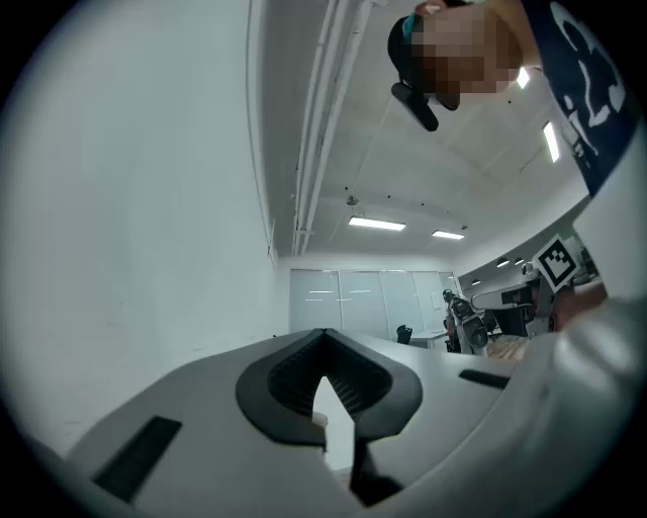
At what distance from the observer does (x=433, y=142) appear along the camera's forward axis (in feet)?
6.86

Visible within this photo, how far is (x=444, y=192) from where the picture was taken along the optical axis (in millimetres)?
3143

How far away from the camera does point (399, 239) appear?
4384 mm

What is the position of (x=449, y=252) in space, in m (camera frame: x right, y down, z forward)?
(4.774, -0.151, 4.815)

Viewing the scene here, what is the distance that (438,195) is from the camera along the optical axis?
10.648ft

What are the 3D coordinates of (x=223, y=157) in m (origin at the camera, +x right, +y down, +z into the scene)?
(-0.429, -0.430, 0.525)

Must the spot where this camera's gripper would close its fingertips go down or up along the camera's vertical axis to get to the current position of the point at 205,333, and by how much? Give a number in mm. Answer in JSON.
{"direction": "down", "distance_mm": 232}

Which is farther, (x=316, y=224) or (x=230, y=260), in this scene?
(x=316, y=224)

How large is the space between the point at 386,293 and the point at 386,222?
179.2cm

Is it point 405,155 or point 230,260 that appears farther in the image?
point 405,155

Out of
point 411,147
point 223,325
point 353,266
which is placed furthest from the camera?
point 353,266

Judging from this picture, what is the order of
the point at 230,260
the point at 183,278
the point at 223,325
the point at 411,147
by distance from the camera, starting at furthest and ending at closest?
1. the point at 411,147
2. the point at 230,260
3. the point at 223,325
4. the point at 183,278

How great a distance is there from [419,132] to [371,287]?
3366 mm

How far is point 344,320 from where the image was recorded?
3.08 meters

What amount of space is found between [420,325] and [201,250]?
449.6cm

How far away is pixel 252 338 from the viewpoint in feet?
3.69

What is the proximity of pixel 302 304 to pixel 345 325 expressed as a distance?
100.1 centimetres

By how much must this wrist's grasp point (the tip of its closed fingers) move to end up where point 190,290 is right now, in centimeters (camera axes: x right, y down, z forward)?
(-42.4, 5.5, 27.6)

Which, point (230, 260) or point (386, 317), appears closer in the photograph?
point (230, 260)

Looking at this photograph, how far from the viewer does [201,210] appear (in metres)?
0.44

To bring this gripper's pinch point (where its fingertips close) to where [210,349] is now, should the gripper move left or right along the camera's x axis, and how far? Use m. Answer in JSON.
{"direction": "left", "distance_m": 0.448}

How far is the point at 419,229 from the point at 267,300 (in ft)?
14.65

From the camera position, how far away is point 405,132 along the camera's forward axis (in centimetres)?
200.3

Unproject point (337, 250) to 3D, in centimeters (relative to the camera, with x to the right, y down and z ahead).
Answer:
(35.1, -15.0, 376.1)

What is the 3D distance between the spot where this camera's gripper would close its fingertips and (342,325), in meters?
3.25

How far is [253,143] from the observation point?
80.6cm

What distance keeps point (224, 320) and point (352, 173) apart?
3.08 meters
